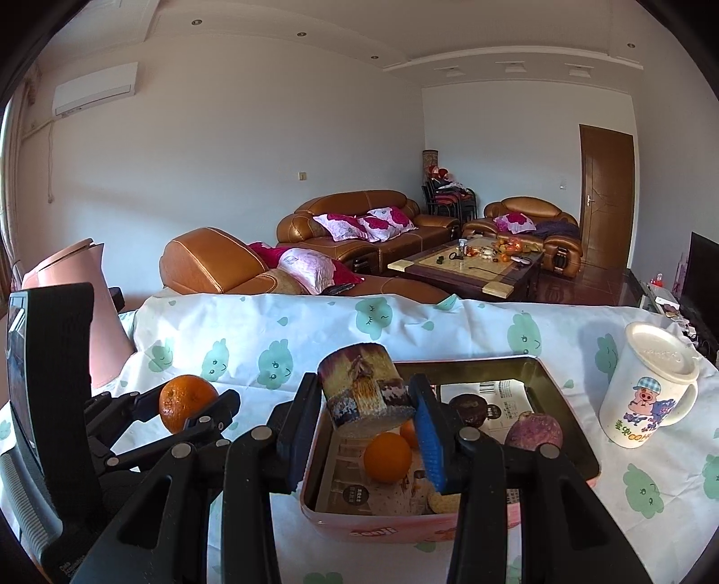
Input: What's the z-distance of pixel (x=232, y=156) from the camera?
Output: Around 2.03 m.
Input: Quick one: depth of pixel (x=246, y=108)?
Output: Around 1.94 m.
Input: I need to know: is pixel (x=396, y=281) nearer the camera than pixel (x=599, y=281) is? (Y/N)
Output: Y.
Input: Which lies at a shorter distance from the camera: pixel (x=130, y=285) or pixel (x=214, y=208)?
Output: Pixel (x=130, y=285).
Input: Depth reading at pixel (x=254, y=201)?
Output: Around 2.35 m.
